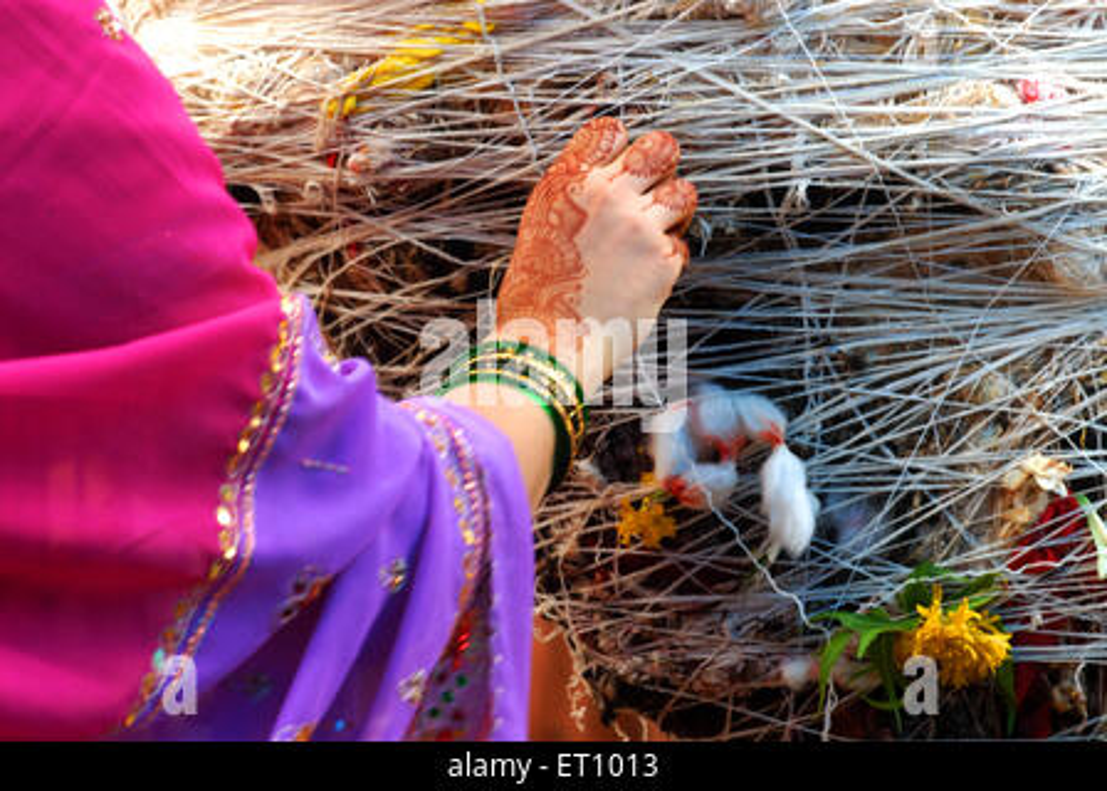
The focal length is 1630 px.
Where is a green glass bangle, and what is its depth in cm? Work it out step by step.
Position in the image: (539, 401)
Edge pixels: (468, 374), (572, 456)
Apparent span = sqrt((572 - 468)**2 + (456 - 374)**2) = 132 px
Actual span ~ 6.0 cm
Distance from the camera = focal length * actual span / apparent span = 1630 * 6.0 / 132 = 74.1 cm
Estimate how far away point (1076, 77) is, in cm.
83.3
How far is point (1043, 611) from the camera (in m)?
0.861
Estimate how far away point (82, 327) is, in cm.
61.1
